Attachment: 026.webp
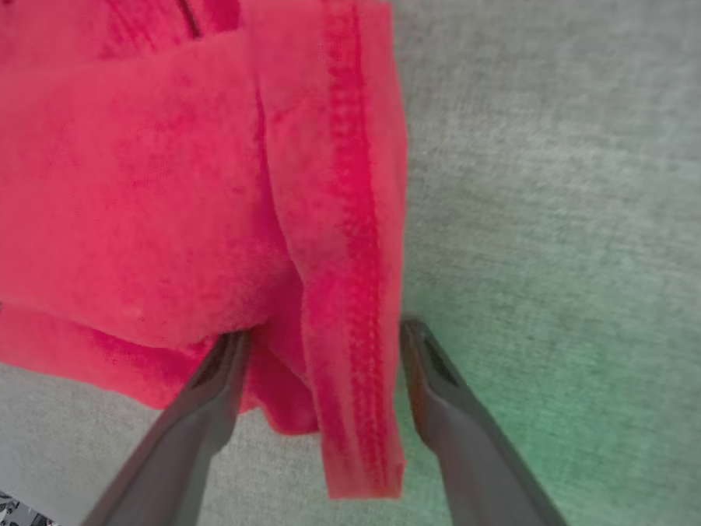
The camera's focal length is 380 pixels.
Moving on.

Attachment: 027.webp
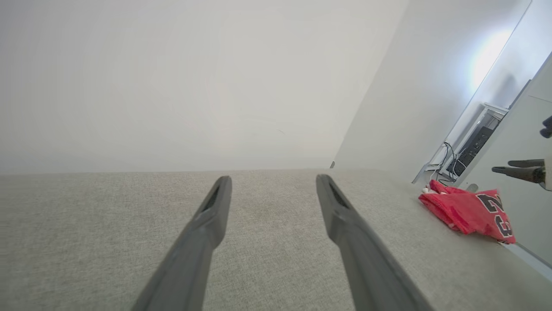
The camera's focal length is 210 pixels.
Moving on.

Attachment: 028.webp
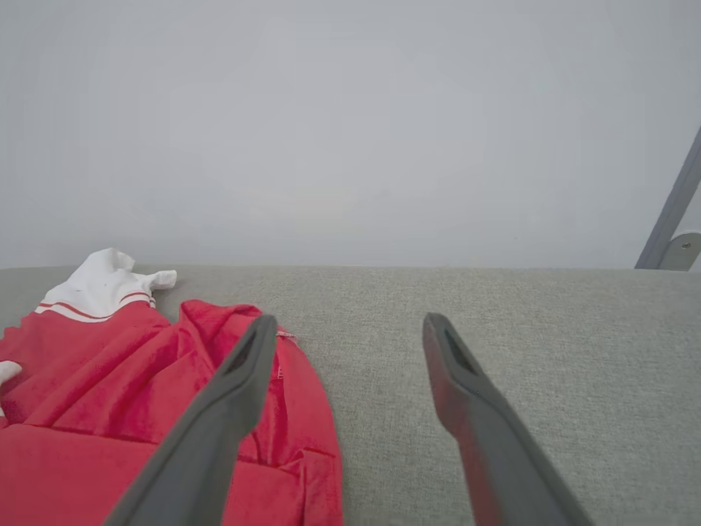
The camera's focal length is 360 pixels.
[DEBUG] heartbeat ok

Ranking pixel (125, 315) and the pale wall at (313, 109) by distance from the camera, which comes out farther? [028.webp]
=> The pale wall at (313, 109) sits farther back.
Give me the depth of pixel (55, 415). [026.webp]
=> The camera is 5.3in from pixel (55, 415).
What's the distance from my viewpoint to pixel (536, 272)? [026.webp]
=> That's 3.4in.
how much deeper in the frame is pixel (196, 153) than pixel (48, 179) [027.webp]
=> Estimated 8.9in.
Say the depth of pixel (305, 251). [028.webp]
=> Estimated at 21.4in.
